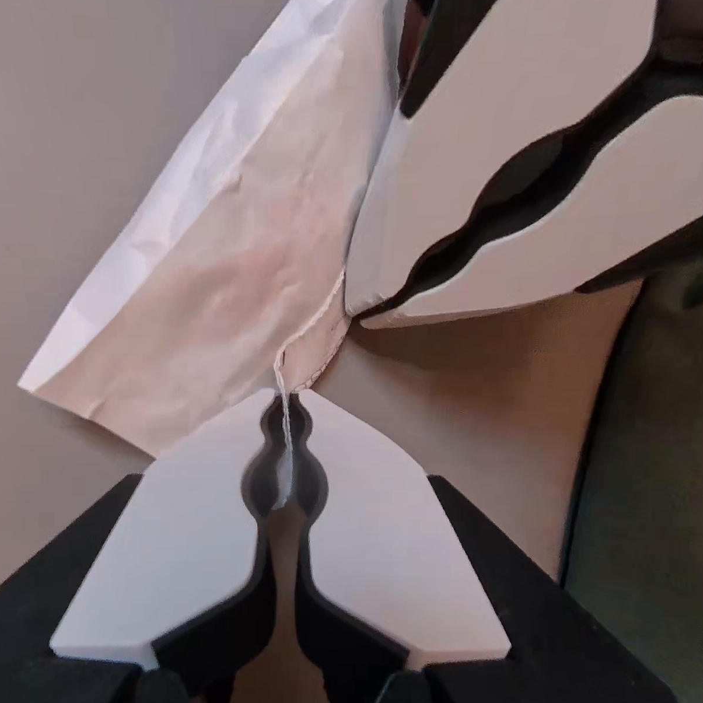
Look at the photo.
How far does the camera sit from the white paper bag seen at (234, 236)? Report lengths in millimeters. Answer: 119
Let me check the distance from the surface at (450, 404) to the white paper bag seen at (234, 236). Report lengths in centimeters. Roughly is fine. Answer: 11
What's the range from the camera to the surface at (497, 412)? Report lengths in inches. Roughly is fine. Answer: 8
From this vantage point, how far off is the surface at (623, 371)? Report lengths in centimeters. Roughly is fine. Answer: 25
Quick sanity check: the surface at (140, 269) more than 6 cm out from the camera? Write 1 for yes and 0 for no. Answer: 1
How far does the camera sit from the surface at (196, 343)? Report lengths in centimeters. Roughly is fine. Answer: 12
